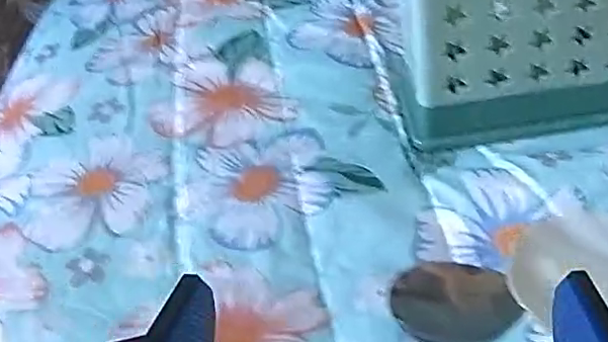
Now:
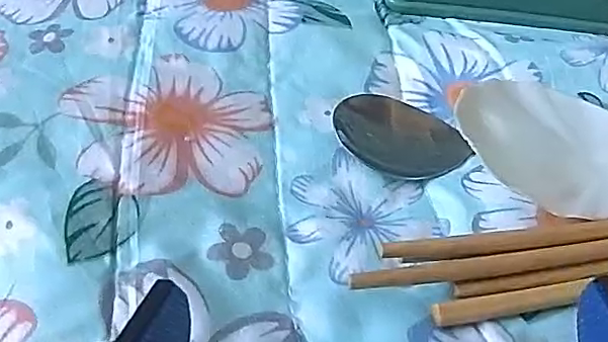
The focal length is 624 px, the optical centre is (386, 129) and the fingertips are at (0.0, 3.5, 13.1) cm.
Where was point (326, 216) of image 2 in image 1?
out of view
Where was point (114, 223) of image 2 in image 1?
out of view
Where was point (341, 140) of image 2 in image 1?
[403, 327]
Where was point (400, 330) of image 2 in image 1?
out of view
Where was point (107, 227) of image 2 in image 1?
out of view
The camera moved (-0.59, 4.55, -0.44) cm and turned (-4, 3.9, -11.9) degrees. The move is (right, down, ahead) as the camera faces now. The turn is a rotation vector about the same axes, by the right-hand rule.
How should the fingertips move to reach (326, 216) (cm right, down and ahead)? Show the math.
Match in image 1: out of view, so can't triangulate
Depth ~ 18.8 cm
Right of the camera = (x - centre x) * depth / focal length = (326 - 386) * 18.8 / 624 = -1.8 cm
Down from the camera = (y - centre y) * depth / focal length = (216 - 129) * 18.8 / 624 = 2.6 cm
From the fingertips = (right, down, depth) - fingertips = (-1.8, 2.6, 18.8) - (0.0, 3.5, 13.1) = (-1.8, -0.9, 5.7) cm
Between the fingers? no
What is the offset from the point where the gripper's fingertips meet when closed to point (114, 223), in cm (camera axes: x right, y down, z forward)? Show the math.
Match in image 1: out of view, so can't triangulate
Depth ~ 16.3 cm
Right of the camera ~ -7.7 cm
Down from the camera ~ 2.7 cm
From the fingertips = (right, down, depth) - fingertips = (-7.7, 2.7, 16.3) - (0.0, 3.5, 13.1) = (-7.7, -0.8, 3.2) cm
Between the fingers? no
